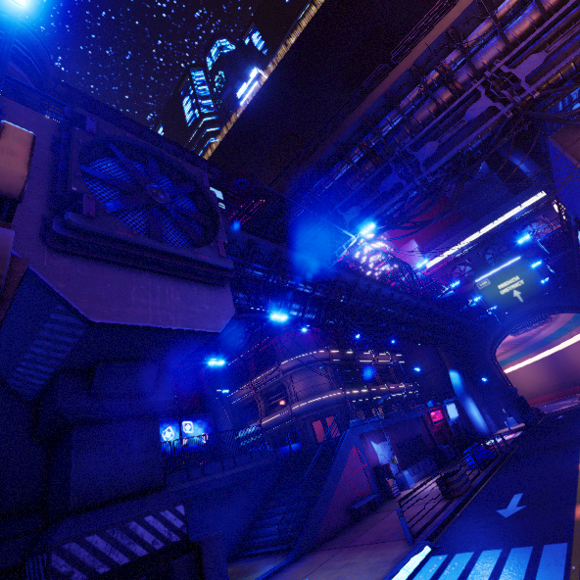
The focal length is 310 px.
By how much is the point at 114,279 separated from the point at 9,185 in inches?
183

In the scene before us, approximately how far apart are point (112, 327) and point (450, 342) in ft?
123

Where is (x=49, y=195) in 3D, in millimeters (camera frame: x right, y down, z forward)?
(-5536, -2178, 7266)

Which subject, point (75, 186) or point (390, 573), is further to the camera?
point (390, 573)

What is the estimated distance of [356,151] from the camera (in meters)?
18.3

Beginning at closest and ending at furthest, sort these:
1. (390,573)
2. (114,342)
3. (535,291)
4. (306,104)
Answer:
(114,342) < (390,573) < (535,291) < (306,104)

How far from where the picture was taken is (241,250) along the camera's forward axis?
13.4 meters

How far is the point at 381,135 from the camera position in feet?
57.5

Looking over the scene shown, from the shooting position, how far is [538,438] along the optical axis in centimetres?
2524

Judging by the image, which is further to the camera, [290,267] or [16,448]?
[290,267]

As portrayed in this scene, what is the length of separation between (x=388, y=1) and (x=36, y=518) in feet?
257

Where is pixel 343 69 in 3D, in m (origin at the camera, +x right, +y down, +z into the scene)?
(10.83, -44.75, 63.25)

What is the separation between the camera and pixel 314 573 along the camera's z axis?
11.7 m

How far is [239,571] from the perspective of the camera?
15.1 m

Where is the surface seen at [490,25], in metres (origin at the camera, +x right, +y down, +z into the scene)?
(9.19, -12.10, 14.24)

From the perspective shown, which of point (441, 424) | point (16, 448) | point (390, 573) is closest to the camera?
point (16, 448)

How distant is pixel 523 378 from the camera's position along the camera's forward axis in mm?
67638

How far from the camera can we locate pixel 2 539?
714 centimetres

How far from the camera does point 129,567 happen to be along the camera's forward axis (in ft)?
22.6

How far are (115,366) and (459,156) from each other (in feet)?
57.5

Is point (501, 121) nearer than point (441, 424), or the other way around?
point (501, 121)

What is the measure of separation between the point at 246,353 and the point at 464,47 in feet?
110

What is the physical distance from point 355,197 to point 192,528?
71.3ft
